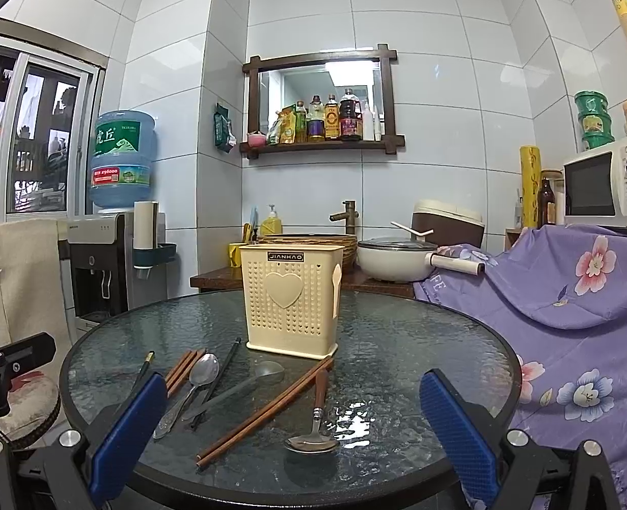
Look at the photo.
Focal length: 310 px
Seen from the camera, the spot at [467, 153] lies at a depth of 128 cm.
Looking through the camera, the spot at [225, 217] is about 137 cm away.
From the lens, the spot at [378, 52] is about 127 cm away.
